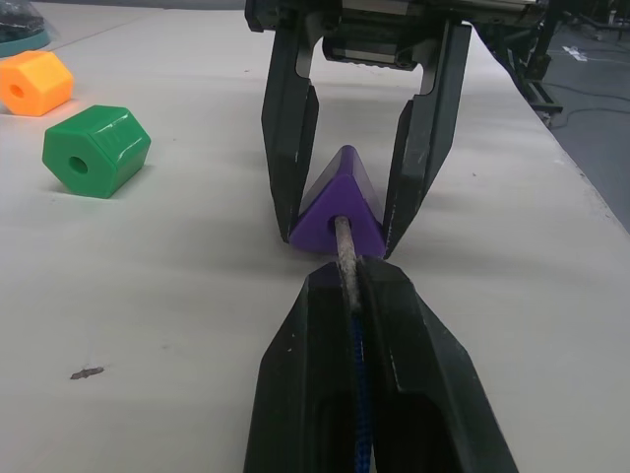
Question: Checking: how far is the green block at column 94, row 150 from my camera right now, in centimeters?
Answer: 15 cm

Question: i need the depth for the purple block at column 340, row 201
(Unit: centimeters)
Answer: 12 cm

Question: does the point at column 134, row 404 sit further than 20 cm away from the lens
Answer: No

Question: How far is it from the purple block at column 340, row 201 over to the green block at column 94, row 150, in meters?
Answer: 0.10 m

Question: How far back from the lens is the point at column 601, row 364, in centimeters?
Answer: 10 cm

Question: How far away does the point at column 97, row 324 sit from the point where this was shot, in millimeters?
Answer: 110 mm

